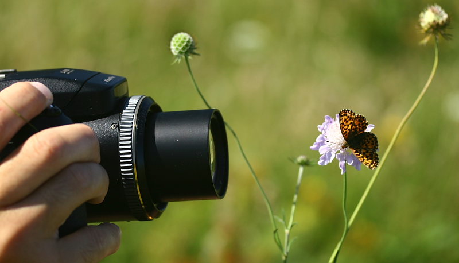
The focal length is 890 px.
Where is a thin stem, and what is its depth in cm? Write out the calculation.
Position in the image: (398, 134)
Endpoints: (350, 227), (438, 37)
Size in pixels = √((438 − 350)² + (227 − 37)²) = 209 px
Real size ≈ 11.9 cm
Depth = focal length × real size / size in pixels = 890 × 11.9 / 209 = 50.7 cm
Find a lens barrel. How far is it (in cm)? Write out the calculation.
Position in the image: (159, 159)
Endpoints: (87, 206), (226, 136)
Size in pixels = √((226 − 87)² + (206 − 136)²) = 156 px
Real size ≈ 9.5 cm
Depth = focal length × real size / size in pixels = 890 × 9.5 / 156 = 54.2 cm
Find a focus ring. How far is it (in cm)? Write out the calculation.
Position in the image: (130, 158)
Endpoints: (129, 98), (137, 219)
Size in pixels = √((137 − 129)² + (219 − 98)²) = 121 px
Real size ≈ 7.3 cm
Depth = focal length × real size / size in pixels = 890 × 7.3 / 121 = 53.7 cm
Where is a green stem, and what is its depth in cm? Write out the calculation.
Position in the image: (245, 159)
Endpoints: (186, 57), (281, 250)
Size in pixels = √((281 − 186)² + (250 − 57)²) = 215 px
Real size ≈ 12.9 cm
Depth = focal length × real size / size in pixels = 890 × 12.9 / 215 = 53.4 cm
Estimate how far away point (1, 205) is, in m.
0.467
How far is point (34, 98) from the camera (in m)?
0.487
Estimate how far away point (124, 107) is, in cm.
55.0
